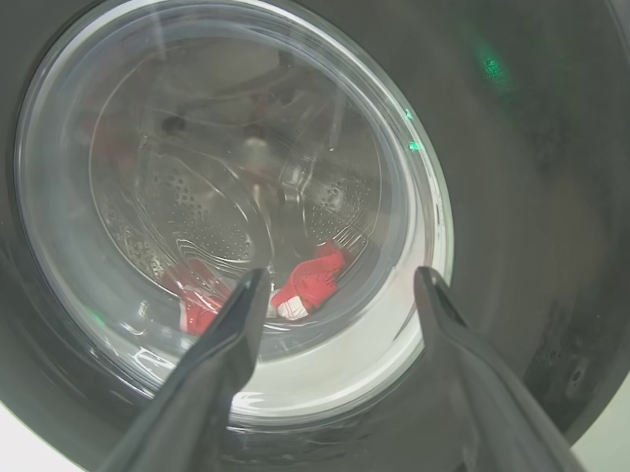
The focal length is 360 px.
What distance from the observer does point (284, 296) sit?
1.358ft

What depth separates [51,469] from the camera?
0.396 m

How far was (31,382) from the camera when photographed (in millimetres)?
310

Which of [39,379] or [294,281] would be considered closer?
[39,379]

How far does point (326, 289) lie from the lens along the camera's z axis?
0.402 m

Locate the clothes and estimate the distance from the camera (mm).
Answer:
(311, 281), 410 mm

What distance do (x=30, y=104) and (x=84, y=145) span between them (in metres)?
0.048

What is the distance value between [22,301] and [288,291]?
239 mm

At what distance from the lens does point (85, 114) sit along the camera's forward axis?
0.307 m

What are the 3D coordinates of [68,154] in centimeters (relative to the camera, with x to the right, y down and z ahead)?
(-20.6, -6.9, 31.6)

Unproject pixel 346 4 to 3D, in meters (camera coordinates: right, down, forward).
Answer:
(0.022, -0.156, 0.244)

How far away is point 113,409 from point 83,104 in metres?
0.262

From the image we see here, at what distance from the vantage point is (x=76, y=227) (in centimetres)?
33.7

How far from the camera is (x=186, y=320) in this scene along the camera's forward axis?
1.268 ft

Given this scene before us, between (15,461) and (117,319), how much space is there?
0.690 feet

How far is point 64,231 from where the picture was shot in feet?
1.085

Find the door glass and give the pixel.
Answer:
(221, 183)
